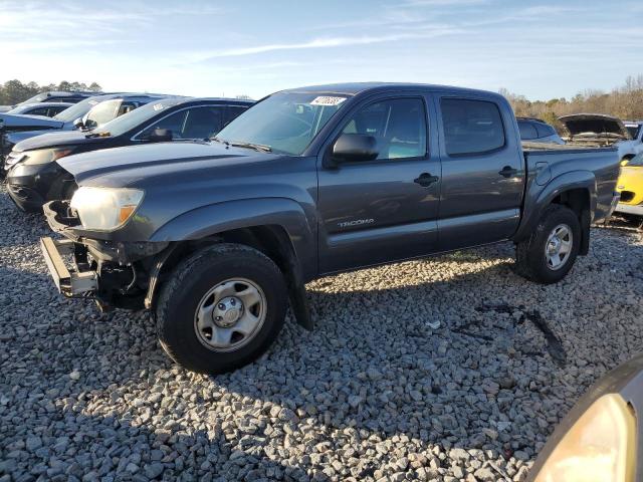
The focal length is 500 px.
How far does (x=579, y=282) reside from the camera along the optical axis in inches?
213

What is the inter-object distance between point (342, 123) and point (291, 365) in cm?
177

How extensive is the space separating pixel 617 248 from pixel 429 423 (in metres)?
5.26

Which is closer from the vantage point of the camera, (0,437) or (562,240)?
(0,437)

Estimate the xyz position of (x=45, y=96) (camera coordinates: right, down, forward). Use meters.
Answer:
(-9.70, -5.07, 17.66)

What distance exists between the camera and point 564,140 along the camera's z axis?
42.9 ft

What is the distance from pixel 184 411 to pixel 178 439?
0.86 feet

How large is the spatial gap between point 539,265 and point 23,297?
15.9ft

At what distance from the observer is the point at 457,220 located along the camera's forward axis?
433cm

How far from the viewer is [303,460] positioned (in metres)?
2.58

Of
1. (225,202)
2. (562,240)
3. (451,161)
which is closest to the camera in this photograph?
(225,202)

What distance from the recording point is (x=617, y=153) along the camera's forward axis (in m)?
5.60

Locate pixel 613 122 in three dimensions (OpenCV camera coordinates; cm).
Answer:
(667, -272, 1148)

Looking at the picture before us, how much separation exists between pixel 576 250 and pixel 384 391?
3.26 metres

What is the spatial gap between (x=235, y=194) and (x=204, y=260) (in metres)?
0.46

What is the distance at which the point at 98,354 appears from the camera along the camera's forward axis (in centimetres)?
352

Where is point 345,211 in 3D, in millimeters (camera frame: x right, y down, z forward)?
(172, -216, 3662)

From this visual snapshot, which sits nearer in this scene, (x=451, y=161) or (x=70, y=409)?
(x=70, y=409)

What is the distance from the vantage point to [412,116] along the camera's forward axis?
412 centimetres

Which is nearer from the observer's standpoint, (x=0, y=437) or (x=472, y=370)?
(x=0, y=437)

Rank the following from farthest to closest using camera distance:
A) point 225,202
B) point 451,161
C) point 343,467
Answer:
point 451,161, point 225,202, point 343,467

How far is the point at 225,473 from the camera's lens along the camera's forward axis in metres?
2.47

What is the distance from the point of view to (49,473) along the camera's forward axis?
7.95 ft
